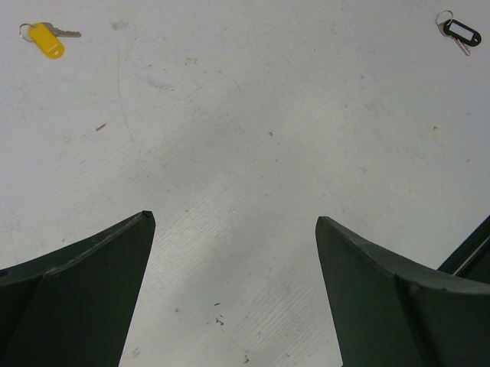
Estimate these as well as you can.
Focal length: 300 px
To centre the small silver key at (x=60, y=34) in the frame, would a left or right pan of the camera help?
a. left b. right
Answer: a. left
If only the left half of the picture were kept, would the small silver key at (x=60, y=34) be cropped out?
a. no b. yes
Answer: a. no
